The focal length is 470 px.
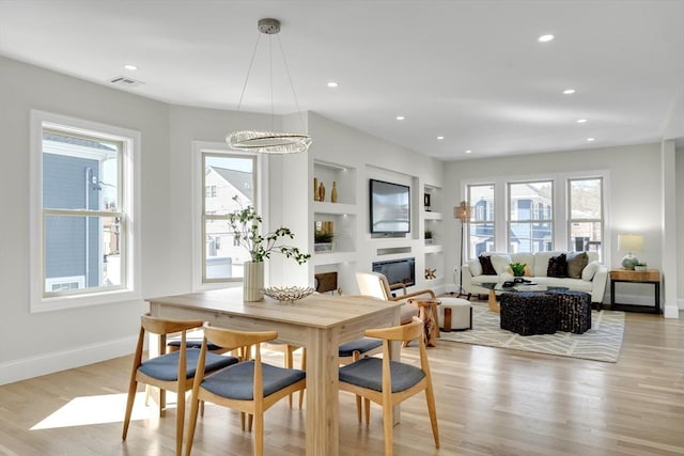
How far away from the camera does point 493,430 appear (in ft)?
9.95

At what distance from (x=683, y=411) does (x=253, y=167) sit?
4.86 m

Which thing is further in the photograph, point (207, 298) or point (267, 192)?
point (267, 192)

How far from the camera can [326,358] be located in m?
2.45

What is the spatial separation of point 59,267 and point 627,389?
17.1 feet

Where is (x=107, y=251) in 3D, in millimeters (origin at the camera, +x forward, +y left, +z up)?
(4934, 2477, -248)

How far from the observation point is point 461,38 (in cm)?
364

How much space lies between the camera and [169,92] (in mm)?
5004

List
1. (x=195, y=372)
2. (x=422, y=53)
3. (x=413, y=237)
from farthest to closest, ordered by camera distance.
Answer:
(x=413, y=237) > (x=422, y=53) > (x=195, y=372)

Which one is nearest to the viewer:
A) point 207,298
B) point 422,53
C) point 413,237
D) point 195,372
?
point 195,372

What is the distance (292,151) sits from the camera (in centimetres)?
393

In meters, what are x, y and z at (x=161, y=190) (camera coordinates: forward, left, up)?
(5.34, 2.06, 0.43)

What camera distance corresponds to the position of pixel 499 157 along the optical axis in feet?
30.3

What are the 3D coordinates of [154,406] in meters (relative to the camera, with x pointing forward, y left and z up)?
(3.45, 1.38, -1.32)

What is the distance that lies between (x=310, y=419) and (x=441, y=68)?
328cm

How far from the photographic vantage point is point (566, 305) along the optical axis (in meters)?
5.90

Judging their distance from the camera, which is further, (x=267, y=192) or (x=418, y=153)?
(x=418, y=153)

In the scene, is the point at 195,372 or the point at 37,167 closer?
the point at 195,372

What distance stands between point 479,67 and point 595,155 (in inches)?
206

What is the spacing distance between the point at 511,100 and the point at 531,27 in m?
2.01

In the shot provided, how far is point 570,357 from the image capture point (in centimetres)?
481

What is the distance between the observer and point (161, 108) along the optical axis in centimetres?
537

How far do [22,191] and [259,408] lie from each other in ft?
10.6
